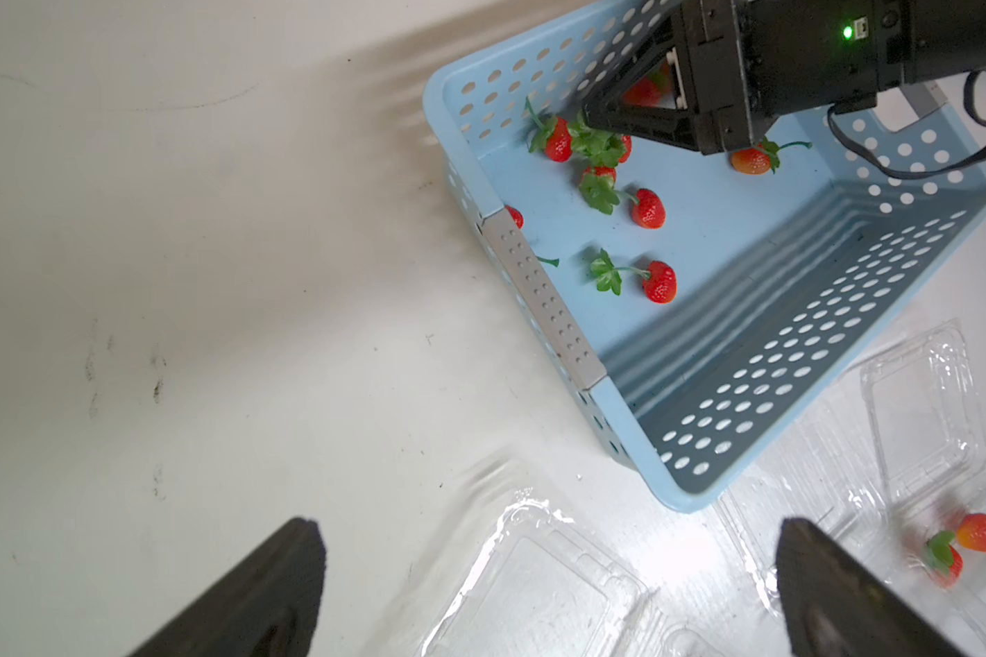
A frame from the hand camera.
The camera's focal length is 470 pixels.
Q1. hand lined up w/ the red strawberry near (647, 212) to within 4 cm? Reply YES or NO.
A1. NO

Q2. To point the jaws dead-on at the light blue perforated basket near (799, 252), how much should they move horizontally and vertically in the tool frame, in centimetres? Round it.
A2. It's 18 cm right and 5 cm down in the gripper's frame.

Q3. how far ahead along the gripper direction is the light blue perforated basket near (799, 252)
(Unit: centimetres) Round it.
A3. I'd say 25 cm.

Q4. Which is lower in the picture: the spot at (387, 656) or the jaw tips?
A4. In the picture, the spot at (387, 656) appears lower than the jaw tips.

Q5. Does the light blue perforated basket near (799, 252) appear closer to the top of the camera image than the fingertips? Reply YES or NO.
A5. YES.

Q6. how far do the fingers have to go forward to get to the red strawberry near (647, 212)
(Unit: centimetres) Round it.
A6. It's 22 cm.

